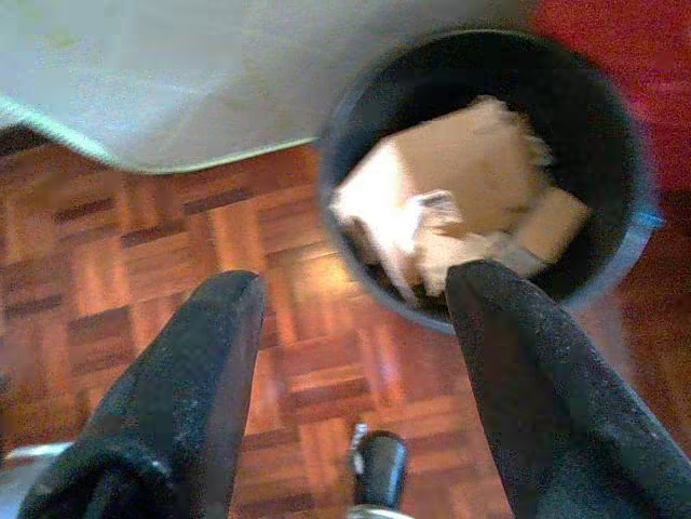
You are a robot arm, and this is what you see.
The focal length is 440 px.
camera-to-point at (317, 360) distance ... 68 cm
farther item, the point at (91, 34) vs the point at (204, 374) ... The point at (91, 34)
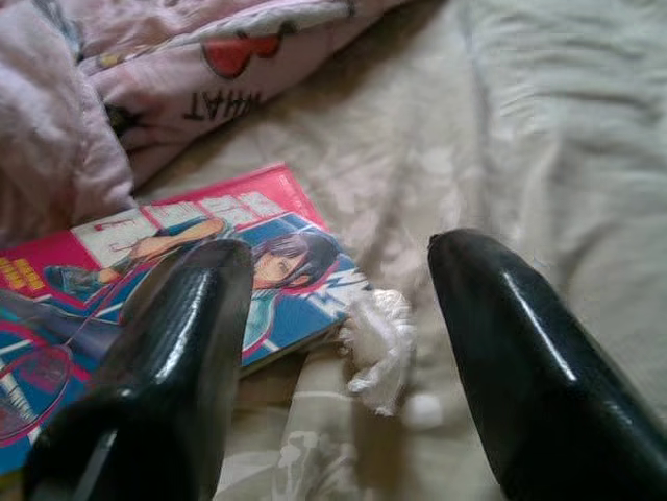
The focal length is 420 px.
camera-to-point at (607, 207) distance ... 30 cm
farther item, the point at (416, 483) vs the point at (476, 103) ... The point at (476, 103)
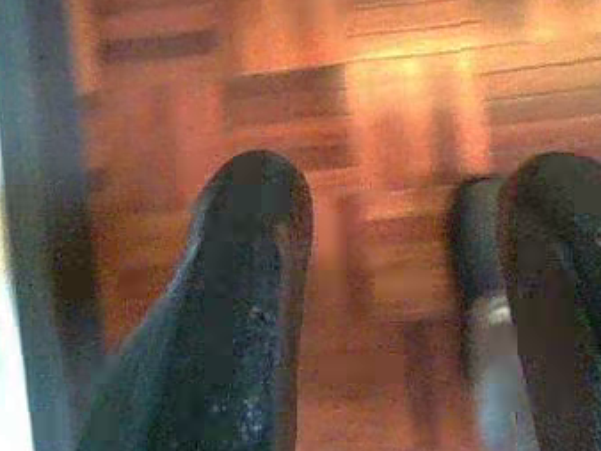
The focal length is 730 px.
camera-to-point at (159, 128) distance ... 70 cm
